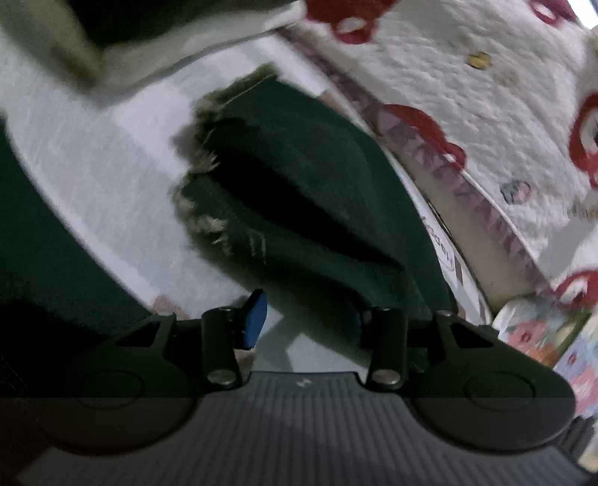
In camera coordinates, pixel x=322, y=298 has a depth of 22.0 centimeters.
The distance between the lens and pixel x=357, y=13 is 34.5 centimeters.
With pixel x=64, y=190 set to zero depth, pixel x=501, y=172 sits at 31.8 centimeters.
Relative to the camera, pixel x=178, y=154 sits at a depth of 19.1 centimeters.
Out of pixel x=480, y=187 and pixel x=271, y=330, closest to the camera is pixel x=271, y=330.
